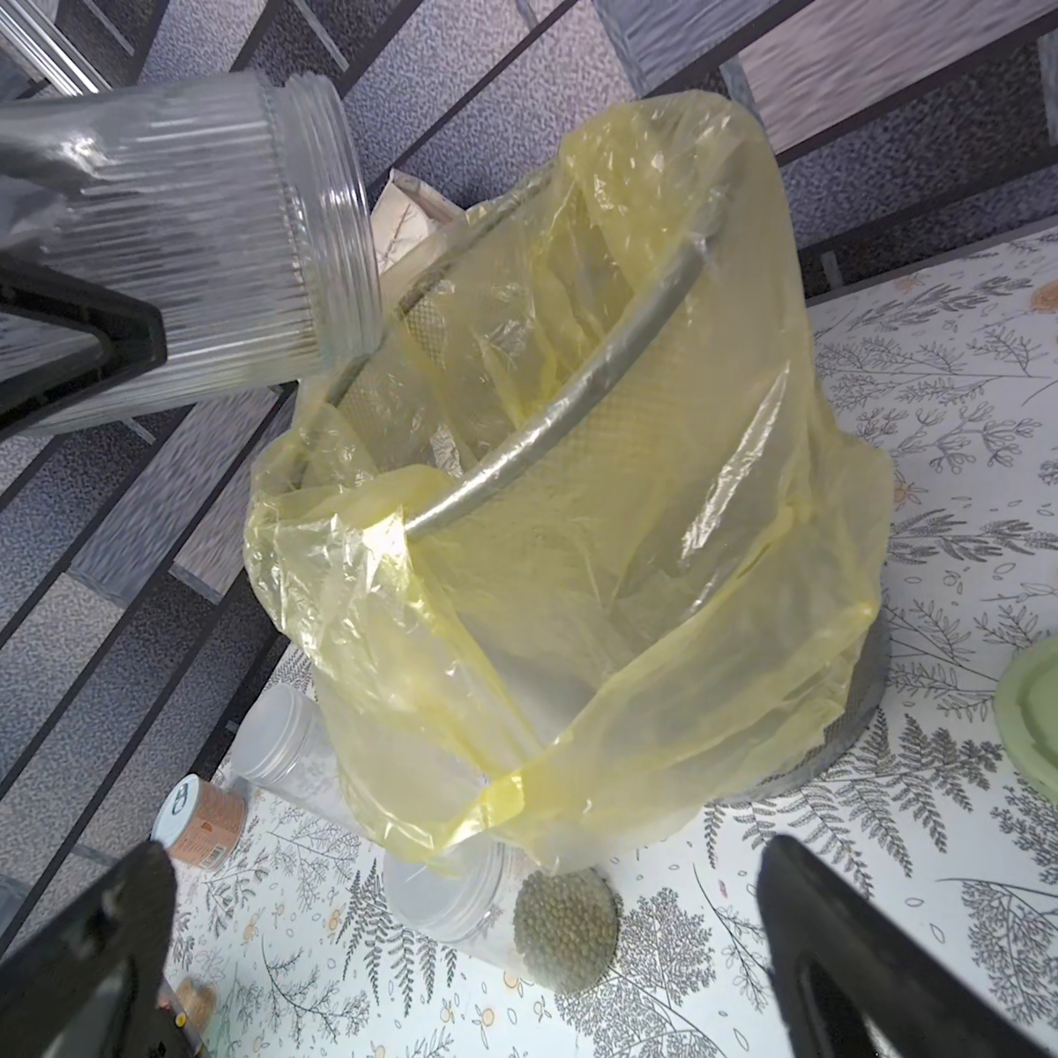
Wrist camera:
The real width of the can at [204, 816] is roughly 9.2 centimeters.
